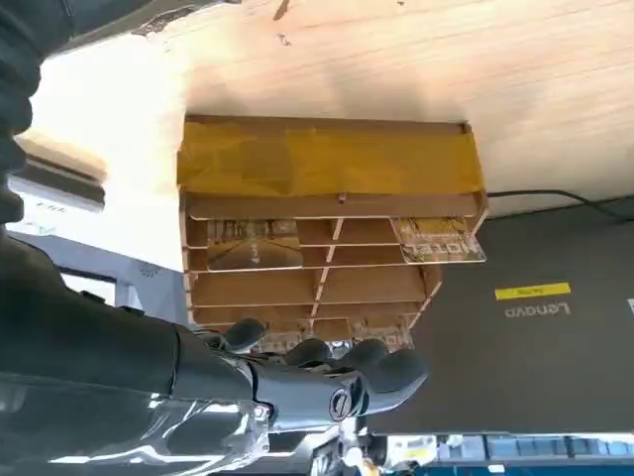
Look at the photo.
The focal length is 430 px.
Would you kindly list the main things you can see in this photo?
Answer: Robot hand, brown rack, cards, Lenovo laptop, cable
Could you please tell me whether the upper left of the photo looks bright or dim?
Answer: Very bright, nearly washed out
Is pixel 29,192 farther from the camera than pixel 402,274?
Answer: no
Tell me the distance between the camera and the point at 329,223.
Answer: ~30.8 cm
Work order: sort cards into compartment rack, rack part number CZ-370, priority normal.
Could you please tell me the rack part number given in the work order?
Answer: The rack part number is CZ-370.
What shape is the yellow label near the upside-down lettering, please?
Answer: A thin rectangle
